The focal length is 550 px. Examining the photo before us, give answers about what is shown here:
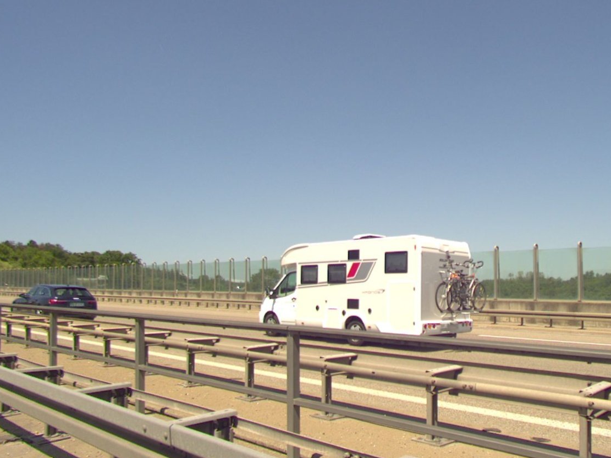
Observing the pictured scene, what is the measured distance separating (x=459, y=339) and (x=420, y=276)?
5.80 feet

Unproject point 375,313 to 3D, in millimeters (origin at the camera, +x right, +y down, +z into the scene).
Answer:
(1796, 2069, 13738)

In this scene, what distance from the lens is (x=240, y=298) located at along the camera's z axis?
3999 cm

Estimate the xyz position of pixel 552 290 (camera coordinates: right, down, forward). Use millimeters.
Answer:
(5076, 1208, 10702)

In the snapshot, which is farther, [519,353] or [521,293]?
[519,353]

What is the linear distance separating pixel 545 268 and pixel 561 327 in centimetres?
146

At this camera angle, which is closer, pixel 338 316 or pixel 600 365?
pixel 600 365

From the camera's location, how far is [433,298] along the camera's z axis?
1245cm

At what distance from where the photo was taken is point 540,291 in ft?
38.0

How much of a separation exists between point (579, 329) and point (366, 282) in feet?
40.0

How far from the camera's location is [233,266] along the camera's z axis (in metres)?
41.5

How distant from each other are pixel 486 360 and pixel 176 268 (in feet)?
128

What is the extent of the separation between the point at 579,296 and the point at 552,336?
42.2 inches

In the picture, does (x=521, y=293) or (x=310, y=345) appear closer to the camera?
(x=521, y=293)

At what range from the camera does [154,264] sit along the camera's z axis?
50.5 metres

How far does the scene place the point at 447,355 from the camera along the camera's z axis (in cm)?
1233

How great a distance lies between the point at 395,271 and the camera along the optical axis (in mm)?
13377

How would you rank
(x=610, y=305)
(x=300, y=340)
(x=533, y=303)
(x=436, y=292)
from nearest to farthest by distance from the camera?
(x=533, y=303)
(x=436, y=292)
(x=300, y=340)
(x=610, y=305)

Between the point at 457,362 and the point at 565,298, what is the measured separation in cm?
265

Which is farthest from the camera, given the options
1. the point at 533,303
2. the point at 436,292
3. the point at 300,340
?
the point at 300,340

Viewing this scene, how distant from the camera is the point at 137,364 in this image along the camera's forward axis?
32.5 ft

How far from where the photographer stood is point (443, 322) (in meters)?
12.1

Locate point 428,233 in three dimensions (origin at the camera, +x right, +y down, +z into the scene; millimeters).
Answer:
(3100, 100, 13539)
